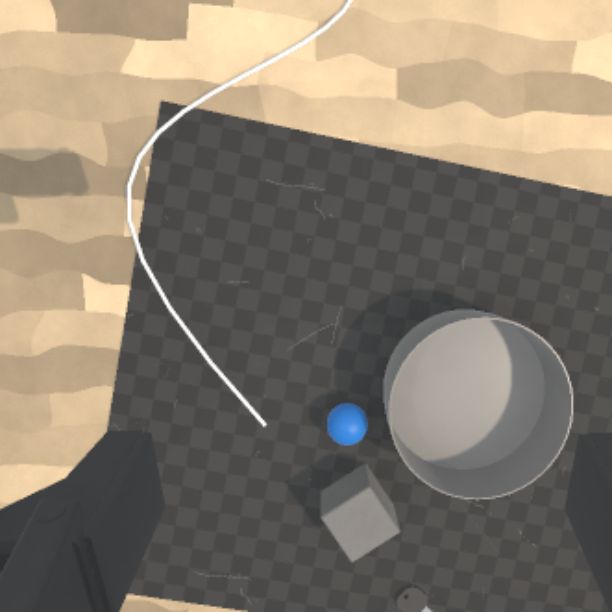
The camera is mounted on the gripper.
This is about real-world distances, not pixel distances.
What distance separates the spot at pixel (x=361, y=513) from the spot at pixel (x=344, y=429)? Approximately 0.060 m.
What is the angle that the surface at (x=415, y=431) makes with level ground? Approximately 0 degrees.
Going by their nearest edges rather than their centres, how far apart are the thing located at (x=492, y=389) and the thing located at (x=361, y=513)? Approximately 0.032 m.
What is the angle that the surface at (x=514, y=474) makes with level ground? Approximately 89 degrees.
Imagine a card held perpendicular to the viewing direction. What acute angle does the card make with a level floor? Approximately 8 degrees.
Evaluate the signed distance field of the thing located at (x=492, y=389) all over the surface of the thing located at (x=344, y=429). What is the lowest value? Approximately 0.015 m.
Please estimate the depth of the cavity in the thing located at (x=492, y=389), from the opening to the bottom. Approximately 0.045 m.
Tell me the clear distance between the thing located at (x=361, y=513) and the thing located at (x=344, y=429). Approximately 0.025 m.
